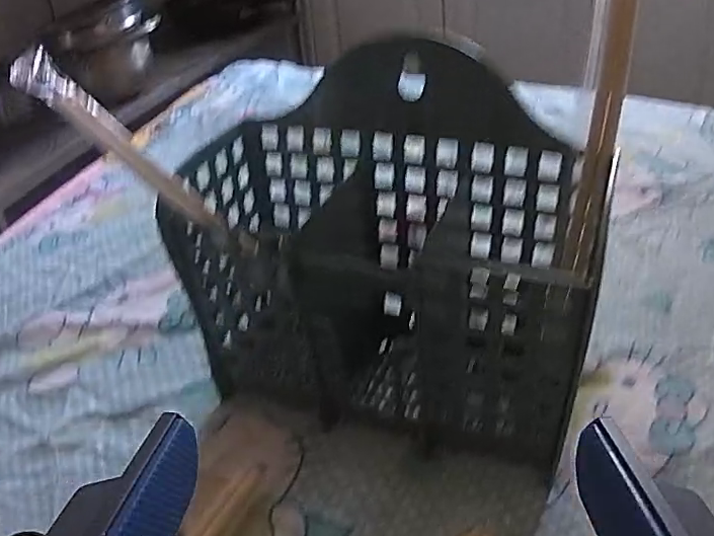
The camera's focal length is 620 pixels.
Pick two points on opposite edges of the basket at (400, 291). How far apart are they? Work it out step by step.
True size ~ 17.5 cm
Edge pixels: (340, 418), (425, 35)
Size in the image = sqrt((425 - 340)**2 + (418 - 35)**2) = 392 px
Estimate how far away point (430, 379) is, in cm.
24.9
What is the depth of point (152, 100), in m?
1.209
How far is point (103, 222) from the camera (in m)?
0.464
